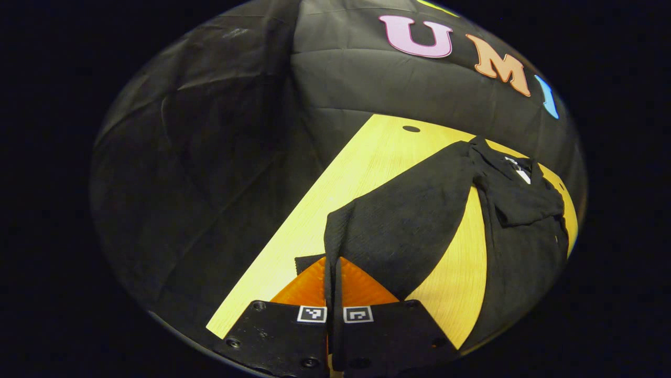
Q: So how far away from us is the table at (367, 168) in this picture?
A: 28.6 cm
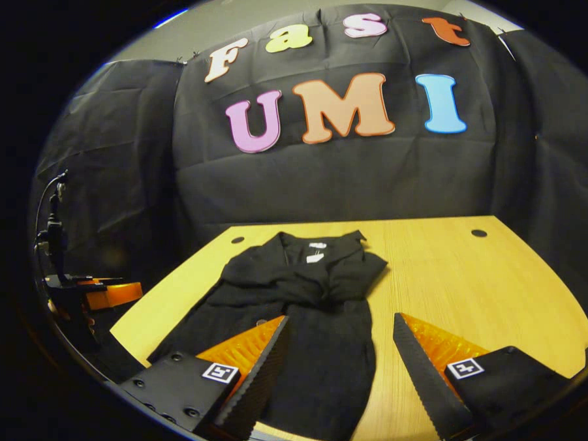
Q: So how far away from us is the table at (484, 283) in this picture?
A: 28.5 cm
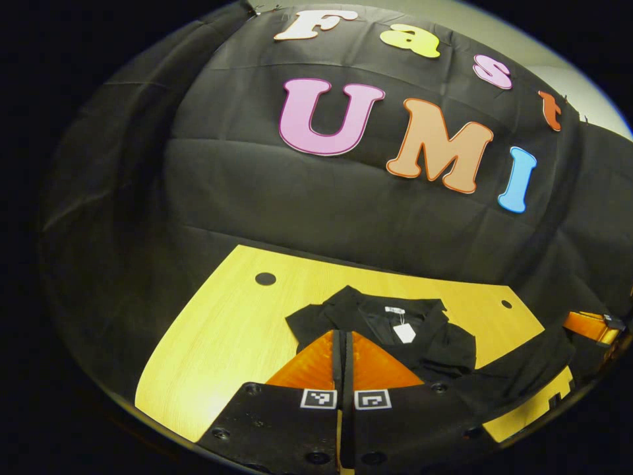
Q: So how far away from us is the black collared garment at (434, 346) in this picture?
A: 31.8 cm
